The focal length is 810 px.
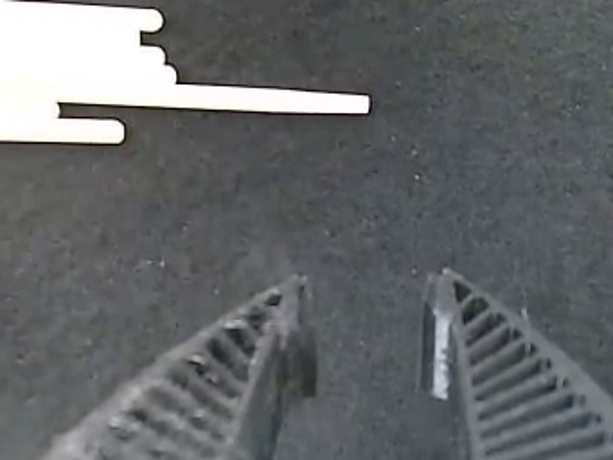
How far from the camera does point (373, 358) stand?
8.56 inches

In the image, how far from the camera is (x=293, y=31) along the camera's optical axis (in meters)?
0.243

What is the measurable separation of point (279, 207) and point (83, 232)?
52 mm

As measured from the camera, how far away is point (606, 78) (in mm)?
247

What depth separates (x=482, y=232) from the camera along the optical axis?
0.759 ft

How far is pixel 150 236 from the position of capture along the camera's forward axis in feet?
0.734

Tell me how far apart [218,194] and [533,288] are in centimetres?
9.2

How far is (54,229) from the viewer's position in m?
0.223

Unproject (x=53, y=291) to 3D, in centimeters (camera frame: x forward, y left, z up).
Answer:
(21.8, 6.5, -1.6)

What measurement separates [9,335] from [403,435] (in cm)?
10.3

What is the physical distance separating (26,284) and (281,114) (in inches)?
3.21

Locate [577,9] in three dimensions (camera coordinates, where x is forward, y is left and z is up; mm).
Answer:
(253, -87, 71)

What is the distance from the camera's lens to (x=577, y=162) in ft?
0.786

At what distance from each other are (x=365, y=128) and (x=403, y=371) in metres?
0.070

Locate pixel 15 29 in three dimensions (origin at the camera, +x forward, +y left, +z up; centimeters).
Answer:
(23.2, 8.1, 5.6)

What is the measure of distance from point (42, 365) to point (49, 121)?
64 mm

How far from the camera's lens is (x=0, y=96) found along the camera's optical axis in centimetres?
22.6

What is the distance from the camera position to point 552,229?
0.767 ft
